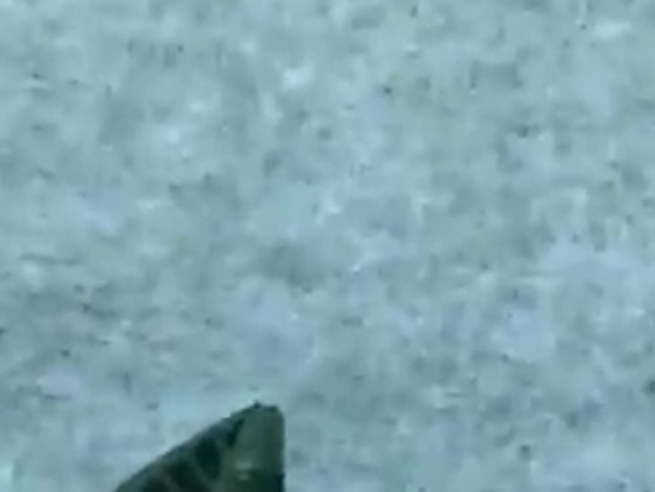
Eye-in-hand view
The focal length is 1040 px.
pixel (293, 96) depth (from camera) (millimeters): 134
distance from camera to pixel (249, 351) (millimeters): 131
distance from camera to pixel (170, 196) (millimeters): 132
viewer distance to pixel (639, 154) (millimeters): 139
